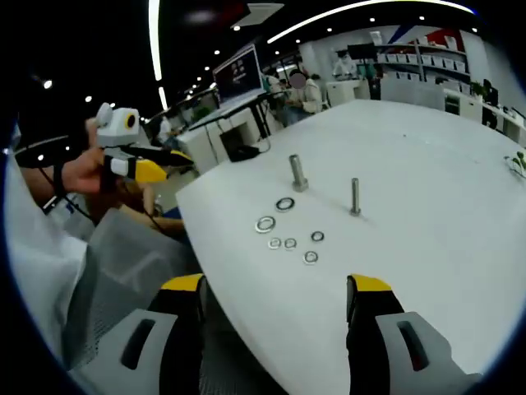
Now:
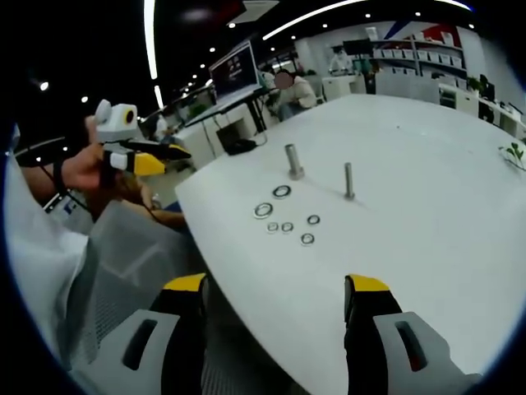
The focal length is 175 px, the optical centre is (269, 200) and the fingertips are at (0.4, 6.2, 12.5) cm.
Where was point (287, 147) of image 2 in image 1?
[291, 158]
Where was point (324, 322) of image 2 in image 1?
[325, 329]
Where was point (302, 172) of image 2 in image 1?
[306, 184]
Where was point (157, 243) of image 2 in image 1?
[157, 250]
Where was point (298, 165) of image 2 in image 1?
[302, 177]
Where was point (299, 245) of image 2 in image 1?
[303, 263]
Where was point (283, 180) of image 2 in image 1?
[286, 192]
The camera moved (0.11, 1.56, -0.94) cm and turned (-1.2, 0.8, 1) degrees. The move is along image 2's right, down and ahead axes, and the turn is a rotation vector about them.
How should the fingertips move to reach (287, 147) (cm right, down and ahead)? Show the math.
Match in image 1: (291, 158)
Lens distortion: small
With the camera's turn undone = (291, 158) rotated by (1.2, -0.8, -1) degrees = (288, 154)
Disparity in y = 154 − 147 = 7 px, too small to triangulate
Depth ≈ 30.8 cm
Right of the camera ≈ 3.3 cm
Down from the camera ≈ -9.7 cm
Offset = (right, down, depth) − fingertips = (3.3, -9.7, 30.8) − (0.4, 6.2, 12.5) = (2.9, -15.9, 18.3) cm
Between the fingers? no
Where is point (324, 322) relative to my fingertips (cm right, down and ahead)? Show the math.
Match in image 1: (325, 329)
Lens distortion: too large to triangulate
Depth ≈ 13.7 cm
Right of the camera ≈ 5.5 cm
Down from the camera ≈ 12.0 cm
Offset = (right, down, depth) − fingertips = (5.5, 12.0, 13.7) − (0.4, 6.2, 12.5) = (5.1, 5.8, 1.2) cm
Between the fingers? no
